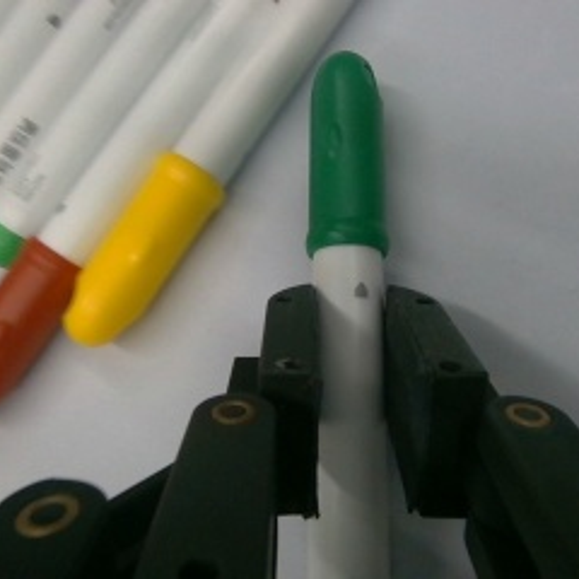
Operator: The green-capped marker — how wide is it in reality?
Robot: 0.5 inches
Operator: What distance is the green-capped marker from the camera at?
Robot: 3.7 inches
